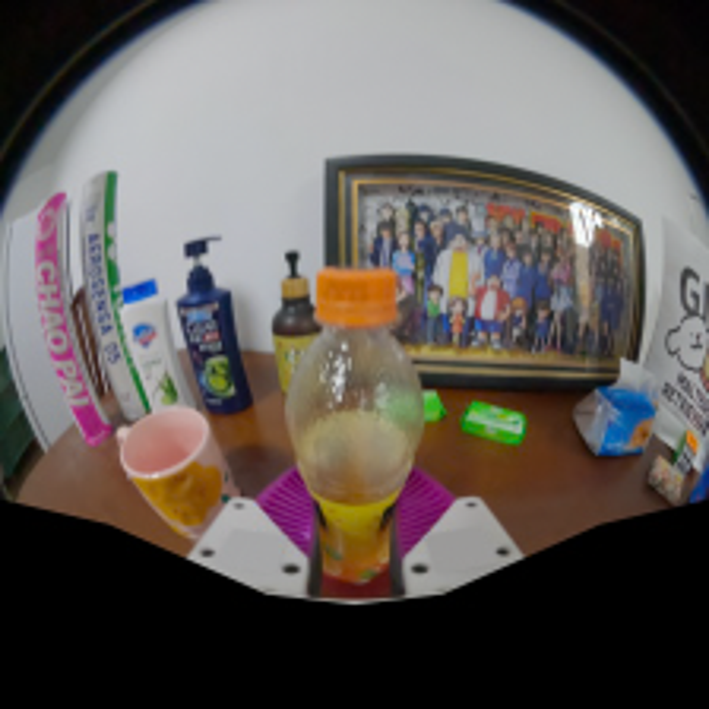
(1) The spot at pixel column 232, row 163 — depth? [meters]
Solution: 0.411 meters
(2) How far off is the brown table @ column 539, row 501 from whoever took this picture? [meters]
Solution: 0.203 meters
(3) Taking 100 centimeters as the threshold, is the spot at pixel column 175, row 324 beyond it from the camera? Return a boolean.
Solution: false
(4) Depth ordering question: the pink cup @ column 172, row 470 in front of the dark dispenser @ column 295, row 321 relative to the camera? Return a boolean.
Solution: true
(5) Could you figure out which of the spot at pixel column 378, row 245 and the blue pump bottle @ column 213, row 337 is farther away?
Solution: the spot at pixel column 378, row 245
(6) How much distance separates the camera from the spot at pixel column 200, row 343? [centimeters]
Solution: 31.6 centimeters
